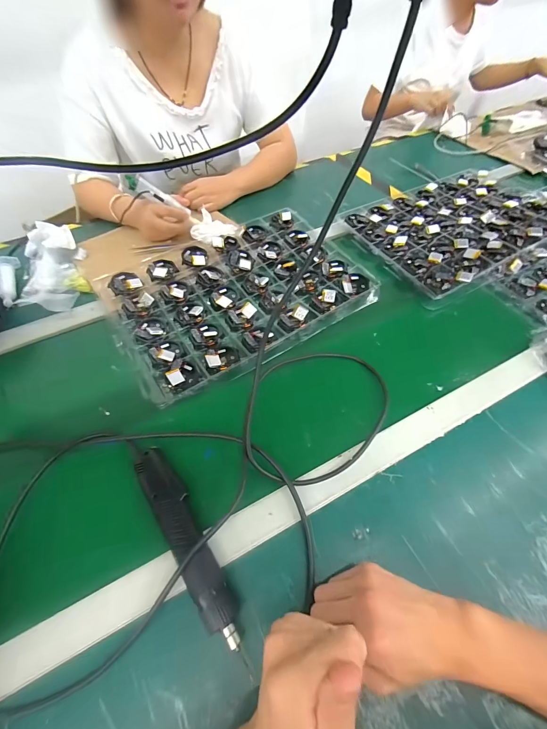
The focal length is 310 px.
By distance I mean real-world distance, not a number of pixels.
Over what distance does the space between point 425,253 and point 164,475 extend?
0.59 meters

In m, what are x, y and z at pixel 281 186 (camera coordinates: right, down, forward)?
(0.022, -0.475, 0.825)

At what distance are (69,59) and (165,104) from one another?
0.597 feet

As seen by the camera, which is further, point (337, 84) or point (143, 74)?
point (337, 84)

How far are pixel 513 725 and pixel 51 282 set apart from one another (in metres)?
0.83

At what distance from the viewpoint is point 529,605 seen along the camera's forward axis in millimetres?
307

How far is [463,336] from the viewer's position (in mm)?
514

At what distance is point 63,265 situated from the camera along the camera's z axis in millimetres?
611

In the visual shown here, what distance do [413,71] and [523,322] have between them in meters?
1.11

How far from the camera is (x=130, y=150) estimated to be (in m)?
0.73

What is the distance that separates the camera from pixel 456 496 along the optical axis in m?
0.37

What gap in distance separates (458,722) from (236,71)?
1.11 metres

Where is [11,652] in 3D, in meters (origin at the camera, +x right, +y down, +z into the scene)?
(-0.247, 0.271, 0.292)

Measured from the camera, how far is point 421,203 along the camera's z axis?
706mm

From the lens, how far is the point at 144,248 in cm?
64.8

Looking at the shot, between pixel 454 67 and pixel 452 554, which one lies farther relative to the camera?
pixel 454 67

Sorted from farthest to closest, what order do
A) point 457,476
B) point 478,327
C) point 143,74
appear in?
point 143,74
point 478,327
point 457,476

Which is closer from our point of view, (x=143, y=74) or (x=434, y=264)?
(x=434, y=264)

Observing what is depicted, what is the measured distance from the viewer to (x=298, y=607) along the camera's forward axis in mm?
310

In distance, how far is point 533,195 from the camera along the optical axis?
2.269 feet

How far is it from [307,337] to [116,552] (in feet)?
1.37

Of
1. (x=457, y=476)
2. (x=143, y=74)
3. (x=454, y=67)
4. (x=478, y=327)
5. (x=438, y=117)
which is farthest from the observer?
(x=454, y=67)

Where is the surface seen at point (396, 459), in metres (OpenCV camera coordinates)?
(0.155, 0.120, 0.392)
